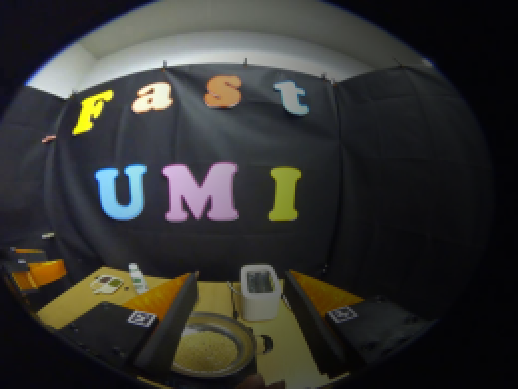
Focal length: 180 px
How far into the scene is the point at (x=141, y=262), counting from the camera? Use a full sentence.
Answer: The distance from the camera to the point at (x=141, y=262) is 75.0 centimeters.
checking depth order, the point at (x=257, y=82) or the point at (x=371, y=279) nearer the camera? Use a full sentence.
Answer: Comparing the point at (x=257, y=82) with the point at (x=371, y=279), the nearer to the camera is the point at (x=371, y=279).
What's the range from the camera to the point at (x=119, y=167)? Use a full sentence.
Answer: The point at (x=119, y=167) lies at roughly 67.6 centimeters from the camera.
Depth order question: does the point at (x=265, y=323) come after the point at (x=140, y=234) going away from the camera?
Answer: Nope.
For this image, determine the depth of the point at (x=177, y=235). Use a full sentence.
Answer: From the viewpoint of this photo, the point at (x=177, y=235) is 80.2 centimeters away.
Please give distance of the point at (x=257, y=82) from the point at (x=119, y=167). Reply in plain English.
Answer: Straight-line distance, the point at (x=257, y=82) to the point at (x=119, y=167): 98.2 centimeters.
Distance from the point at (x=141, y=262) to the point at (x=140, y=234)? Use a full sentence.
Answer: In the real scene, the point at (x=140, y=234) and the point at (x=141, y=262) are separated by 20.9 centimeters, point to point.
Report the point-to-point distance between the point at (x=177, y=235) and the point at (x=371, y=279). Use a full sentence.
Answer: The direct distance between the point at (x=177, y=235) and the point at (x=371, y=279) works out to 110.2 centimeters.
